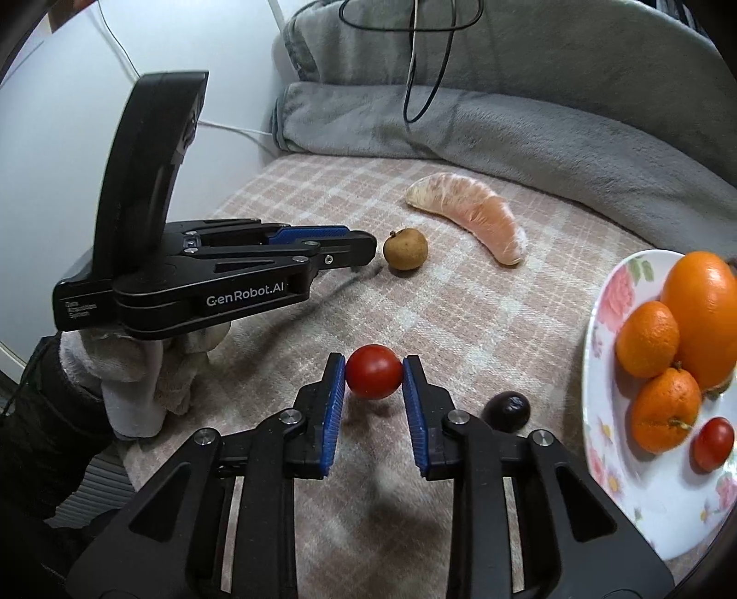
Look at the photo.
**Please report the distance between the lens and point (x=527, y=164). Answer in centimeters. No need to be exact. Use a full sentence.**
The z-distance from the camera to point (x=527, y=164) is 20 cm.

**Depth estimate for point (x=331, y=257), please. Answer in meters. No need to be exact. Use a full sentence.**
Point (x=331, y=257) lies at roughly 0.16 m from the camera.

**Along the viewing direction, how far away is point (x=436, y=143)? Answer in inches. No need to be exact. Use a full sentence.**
Point (x=436, y=143) is at a depth of 10 in.

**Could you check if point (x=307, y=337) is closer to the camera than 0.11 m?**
No

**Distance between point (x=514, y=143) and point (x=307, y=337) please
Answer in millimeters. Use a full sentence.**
Taking depth into account, point (x=514, y=143) and point (x=307, y=337) are 223 mm apart.

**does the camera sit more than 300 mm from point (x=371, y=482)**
No

